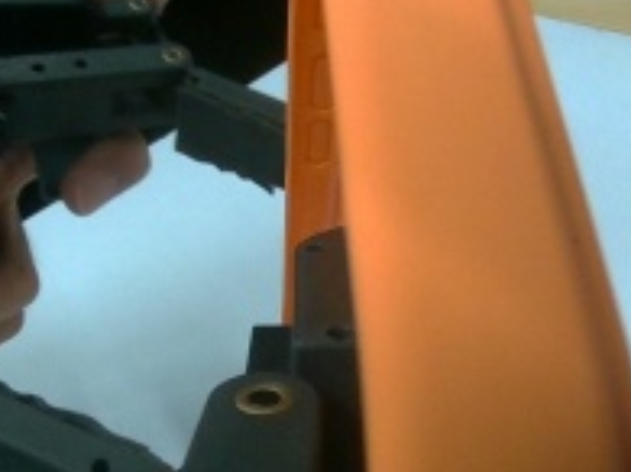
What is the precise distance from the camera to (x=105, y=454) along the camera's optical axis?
0.386 feet

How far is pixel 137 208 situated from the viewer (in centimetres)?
47.6

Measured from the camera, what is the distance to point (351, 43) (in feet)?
0.244

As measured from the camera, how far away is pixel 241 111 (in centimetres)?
17.2

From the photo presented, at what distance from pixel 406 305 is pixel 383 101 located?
0.022 meters

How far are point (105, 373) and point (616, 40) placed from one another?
36.9 cm

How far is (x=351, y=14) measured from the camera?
2.99 inches

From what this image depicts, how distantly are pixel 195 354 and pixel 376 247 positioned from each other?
303 millimetres

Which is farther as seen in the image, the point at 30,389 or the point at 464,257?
the point at 30,389

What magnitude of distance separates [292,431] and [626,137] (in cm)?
35.4

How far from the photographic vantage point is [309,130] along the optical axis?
165mm

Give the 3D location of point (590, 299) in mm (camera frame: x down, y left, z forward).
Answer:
(6, -24, 61)

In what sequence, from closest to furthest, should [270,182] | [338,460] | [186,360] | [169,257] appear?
1. [338,460]
2. [270,182]
3. [186,360]
4. [169,257]

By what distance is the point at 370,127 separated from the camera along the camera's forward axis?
0.069m

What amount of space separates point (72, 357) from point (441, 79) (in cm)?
35.3

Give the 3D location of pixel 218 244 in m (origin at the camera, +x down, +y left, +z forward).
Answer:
(0.005, 0.058, 0.418)

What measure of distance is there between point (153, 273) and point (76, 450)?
0.306m

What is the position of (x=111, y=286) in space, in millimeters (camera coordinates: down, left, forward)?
(30, 122, 420)

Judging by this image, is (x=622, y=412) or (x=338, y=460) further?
(x=338, y=460)

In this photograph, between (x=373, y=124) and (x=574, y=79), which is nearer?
(x=373, y=124)

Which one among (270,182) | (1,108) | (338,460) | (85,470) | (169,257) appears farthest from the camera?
(169,257)

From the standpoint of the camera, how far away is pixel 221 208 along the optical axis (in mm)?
443

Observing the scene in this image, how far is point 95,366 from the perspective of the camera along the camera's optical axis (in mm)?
370
